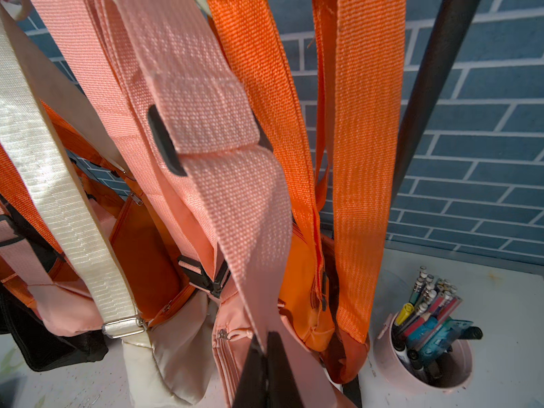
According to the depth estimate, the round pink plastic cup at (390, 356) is 31.6 centimetres from the camera.
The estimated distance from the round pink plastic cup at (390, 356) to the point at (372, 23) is 36.2 centimetres.
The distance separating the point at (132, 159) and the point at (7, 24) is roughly 10.3 centimetres.
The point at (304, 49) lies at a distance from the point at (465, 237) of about 45.5 centimetres.
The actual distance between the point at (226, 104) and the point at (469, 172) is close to 42.6 centimetres.
